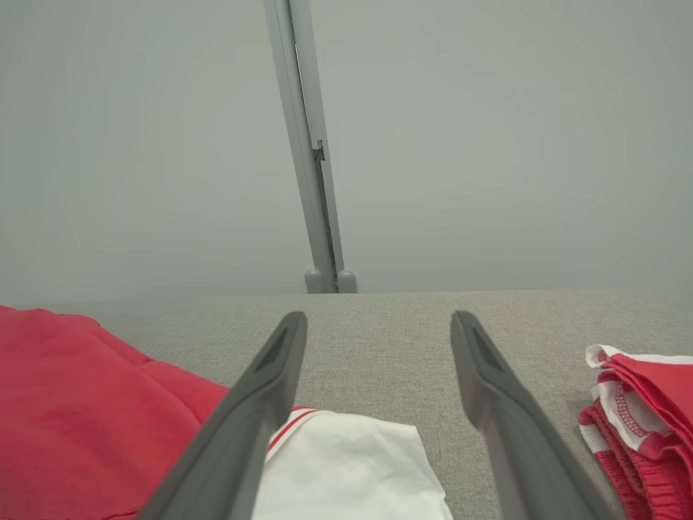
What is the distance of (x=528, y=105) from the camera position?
0.568 m

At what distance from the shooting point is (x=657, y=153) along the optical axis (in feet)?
1.819

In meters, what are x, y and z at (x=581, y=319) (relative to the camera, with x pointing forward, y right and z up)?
(0.350, 0.246, -0.062)

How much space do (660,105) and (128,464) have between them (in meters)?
0.788

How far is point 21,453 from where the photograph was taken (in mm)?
222

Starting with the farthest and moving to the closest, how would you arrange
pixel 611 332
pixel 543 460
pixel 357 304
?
pixel 357 304 > pixel 611 332 > pixel 543 460

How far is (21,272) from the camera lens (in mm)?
923

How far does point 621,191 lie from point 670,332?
369 millimetres

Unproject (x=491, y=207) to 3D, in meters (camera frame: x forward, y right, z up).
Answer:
(0.652, 0.270, 0.097)

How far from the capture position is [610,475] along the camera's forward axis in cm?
19.1

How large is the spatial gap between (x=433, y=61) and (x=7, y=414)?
0.651 meters

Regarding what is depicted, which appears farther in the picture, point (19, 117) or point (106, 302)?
point (19, 117)

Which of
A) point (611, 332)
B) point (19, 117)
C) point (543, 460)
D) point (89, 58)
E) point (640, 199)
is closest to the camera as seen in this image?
point (543, 460)

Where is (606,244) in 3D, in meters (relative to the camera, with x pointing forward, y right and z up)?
(0.637, 0.490, 0.031)

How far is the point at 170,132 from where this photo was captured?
0.705 metres

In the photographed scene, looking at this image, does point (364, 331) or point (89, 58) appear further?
point (89, 58)

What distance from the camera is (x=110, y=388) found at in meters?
0.269

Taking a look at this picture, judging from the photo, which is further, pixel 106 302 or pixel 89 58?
pixel 89 58

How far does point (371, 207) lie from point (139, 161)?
1.534 feet

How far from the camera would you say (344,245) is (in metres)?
0.749

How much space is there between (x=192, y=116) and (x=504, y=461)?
0.758 m

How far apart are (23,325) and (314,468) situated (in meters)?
0.331

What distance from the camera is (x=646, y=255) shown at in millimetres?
631
